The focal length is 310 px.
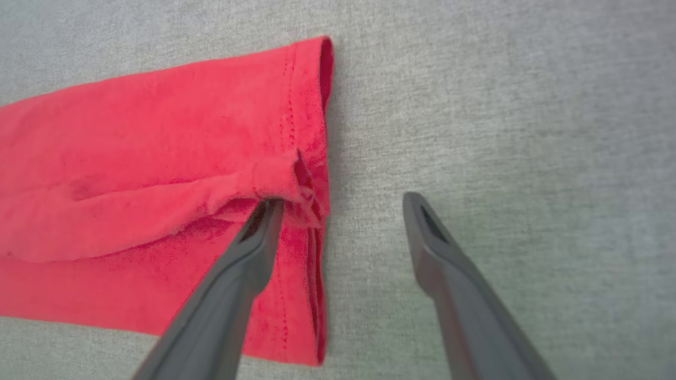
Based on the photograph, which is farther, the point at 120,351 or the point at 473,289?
the point at 120,351

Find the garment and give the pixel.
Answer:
[126,150]

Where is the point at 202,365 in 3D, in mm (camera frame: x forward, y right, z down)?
(59, -26, 34)

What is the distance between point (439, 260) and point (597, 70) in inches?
3.77

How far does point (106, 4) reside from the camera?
199 millimetres

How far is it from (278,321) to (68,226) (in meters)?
0.114

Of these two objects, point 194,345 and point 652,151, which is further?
point 652,151

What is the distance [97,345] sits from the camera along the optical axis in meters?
0.164

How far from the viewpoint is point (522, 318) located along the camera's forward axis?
106mm

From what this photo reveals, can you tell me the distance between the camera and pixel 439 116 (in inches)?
4.75

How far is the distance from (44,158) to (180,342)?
0.590ft

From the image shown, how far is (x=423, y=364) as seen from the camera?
0.115 metres

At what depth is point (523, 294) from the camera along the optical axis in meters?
0.107

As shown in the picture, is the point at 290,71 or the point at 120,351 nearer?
the point at 290,71

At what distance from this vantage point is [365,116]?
5.09 inches

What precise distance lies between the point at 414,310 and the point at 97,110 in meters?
0.187

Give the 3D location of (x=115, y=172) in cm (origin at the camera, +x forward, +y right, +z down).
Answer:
(15.4, -11.3, -0.9)

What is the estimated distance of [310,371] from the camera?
12.7 centimetres
